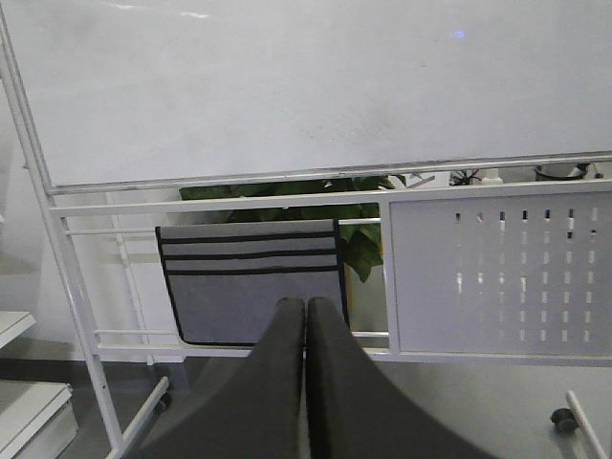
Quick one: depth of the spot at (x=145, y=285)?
The spot at (x=145, y=285) has a depth from the camera of 1492 mm.
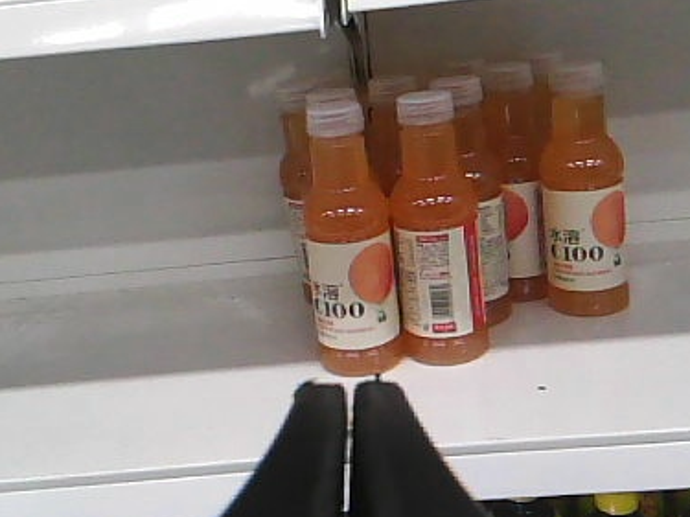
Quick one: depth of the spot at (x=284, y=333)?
The spot at (x=284, y=333) has a depth from the camera of 751 mm.
